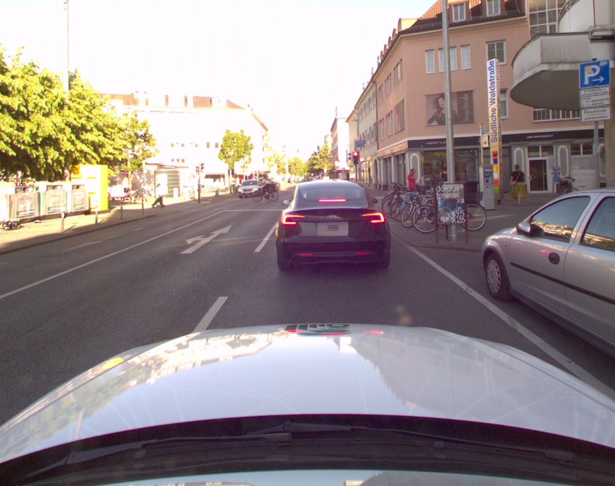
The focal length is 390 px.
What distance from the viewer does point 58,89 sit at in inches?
703

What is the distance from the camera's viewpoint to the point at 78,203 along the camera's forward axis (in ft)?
59.2

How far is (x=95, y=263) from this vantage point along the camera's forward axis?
7.86 meters

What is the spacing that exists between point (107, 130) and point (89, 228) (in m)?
9.18

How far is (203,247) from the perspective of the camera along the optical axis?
29.6ft

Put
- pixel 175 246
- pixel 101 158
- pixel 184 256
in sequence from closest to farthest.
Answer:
pixel 184 256
pixel 175 246
pixel 101 158

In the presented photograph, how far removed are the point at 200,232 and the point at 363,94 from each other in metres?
38.3

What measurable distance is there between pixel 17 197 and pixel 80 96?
7351 millimetres

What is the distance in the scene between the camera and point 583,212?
329 cm

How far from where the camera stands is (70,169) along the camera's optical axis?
62.5 ft

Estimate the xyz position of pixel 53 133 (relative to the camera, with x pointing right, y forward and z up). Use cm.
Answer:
(-1052, 1589, 445)

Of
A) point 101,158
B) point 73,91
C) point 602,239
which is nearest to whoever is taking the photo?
point 602,239

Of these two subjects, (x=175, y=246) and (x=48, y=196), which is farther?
(x=48, y=196)

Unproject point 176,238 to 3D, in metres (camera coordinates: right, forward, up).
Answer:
(-3.52, 10.76, 0.16)

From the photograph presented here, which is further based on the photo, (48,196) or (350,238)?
(48,196)

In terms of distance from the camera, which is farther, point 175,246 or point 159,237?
point 159,237

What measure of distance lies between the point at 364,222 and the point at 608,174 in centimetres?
888

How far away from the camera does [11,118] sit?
15104 mm

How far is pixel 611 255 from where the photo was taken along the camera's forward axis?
2920mm

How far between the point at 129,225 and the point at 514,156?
2235 centimetres

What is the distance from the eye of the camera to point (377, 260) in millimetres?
6107

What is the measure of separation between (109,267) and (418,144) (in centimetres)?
2288

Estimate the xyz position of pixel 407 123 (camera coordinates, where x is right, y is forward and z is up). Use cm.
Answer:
(694, 2641, 819)
